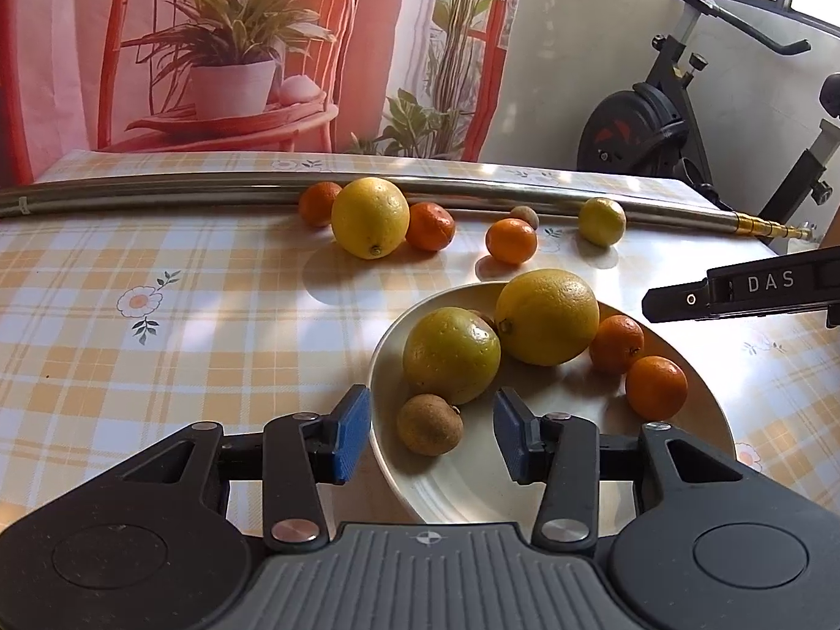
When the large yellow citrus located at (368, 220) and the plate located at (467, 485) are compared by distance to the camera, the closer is the plate.
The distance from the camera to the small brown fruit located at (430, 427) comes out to 18 cm.
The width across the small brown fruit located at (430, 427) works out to 3 cm.
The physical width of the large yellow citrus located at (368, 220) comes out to 5 cm.
